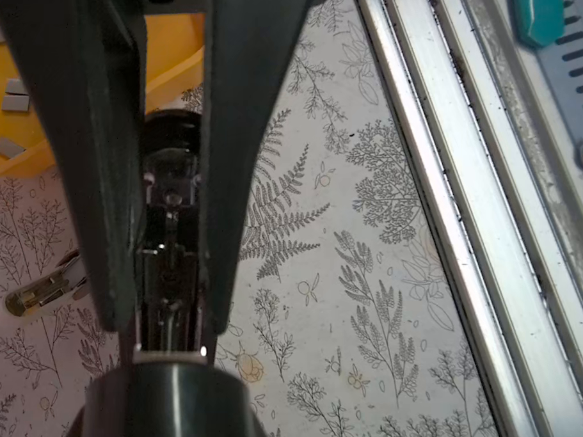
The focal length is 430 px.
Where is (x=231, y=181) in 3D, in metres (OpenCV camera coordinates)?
(-0.010, -0.006, 0.071)

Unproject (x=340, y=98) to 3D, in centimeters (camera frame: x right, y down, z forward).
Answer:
(3.4, -8.4, 33.5)

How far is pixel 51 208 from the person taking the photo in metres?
0.318

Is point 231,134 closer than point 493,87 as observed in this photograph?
Yes

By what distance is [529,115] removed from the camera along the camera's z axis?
0.338 metres

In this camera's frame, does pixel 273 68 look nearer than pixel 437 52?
Yes

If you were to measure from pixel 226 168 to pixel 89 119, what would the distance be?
0.079 feet

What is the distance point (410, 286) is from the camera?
328 mm

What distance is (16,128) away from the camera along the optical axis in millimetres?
317

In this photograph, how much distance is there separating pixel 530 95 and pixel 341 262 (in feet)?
0.535

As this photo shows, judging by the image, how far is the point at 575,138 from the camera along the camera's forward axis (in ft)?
1.110

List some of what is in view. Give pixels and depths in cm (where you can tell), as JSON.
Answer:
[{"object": "staples", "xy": [15, 102], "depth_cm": 31.4}, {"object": "stapler", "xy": [171, 205]}]

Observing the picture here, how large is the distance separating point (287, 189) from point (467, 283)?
128 mm

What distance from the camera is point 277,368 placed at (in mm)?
320

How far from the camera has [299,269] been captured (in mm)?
325

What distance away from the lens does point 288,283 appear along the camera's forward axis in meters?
0.324

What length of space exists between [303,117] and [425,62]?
0.091 metres
